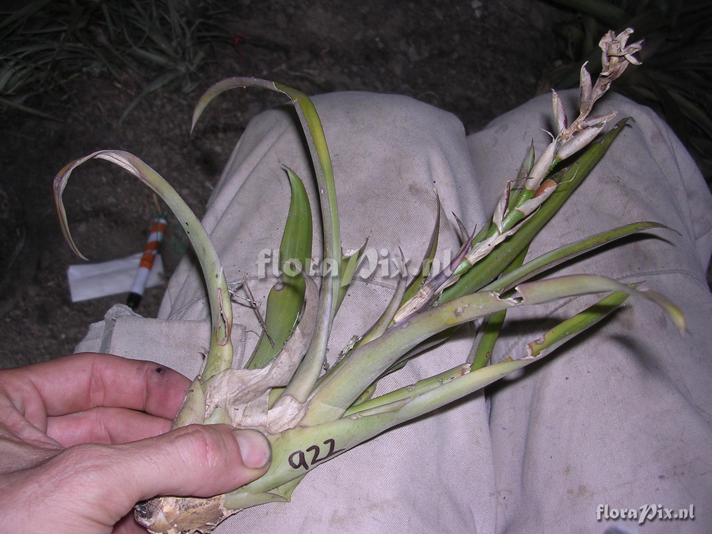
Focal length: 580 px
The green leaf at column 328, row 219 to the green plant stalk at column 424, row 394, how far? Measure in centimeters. 9.1
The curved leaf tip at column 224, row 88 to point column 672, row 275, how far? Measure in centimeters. 27.2
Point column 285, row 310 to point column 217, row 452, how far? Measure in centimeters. 8.3
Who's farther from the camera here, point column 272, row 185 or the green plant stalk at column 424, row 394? point column 272, row 185
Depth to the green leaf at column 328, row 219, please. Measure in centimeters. 26.5
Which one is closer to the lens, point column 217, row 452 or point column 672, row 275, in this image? point column 217, row 452
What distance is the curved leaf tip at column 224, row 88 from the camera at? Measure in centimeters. 26.4
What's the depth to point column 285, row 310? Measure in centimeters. 29.8
